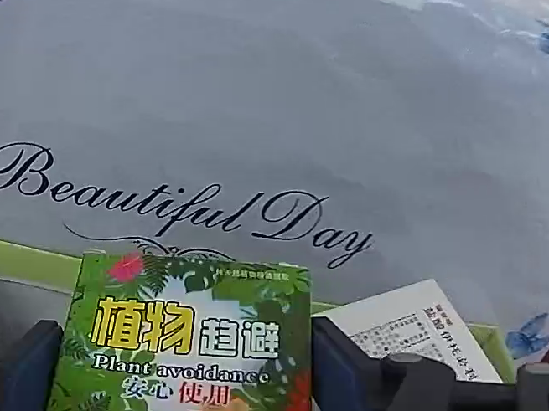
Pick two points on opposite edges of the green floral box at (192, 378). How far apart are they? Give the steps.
Physical size ~ 5.4 cm
Opposite edges: (54, 374), (309, 382)
Apparent size = sqrt((309 - 54)**2 + (382 - 374)**2) = 255 px
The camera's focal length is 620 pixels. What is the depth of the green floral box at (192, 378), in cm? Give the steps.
Depth = focal length * physical size / apparent size = 620 * 5.4 / 255 = 13.1 cm
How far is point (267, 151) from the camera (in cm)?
25.0
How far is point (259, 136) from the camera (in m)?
0.246
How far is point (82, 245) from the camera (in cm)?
27.2
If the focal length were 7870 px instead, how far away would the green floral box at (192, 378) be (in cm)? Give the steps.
Depth = focal length * physical size / apparent size = 7870 * 5.4 / 255 = 166.7 cm
